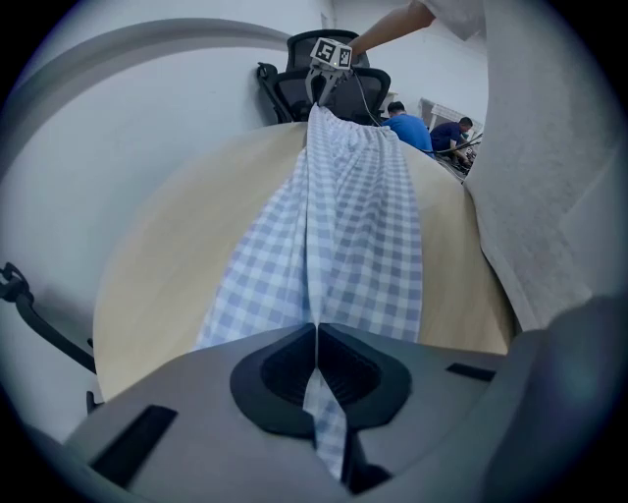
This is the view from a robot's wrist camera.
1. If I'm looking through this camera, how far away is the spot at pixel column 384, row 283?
Somewhere near 142 mm.
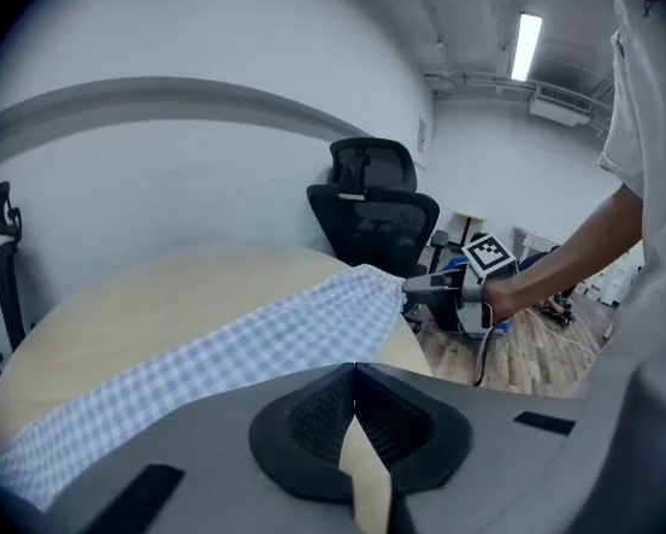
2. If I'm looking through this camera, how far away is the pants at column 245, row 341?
Somewhere near 231 mm.
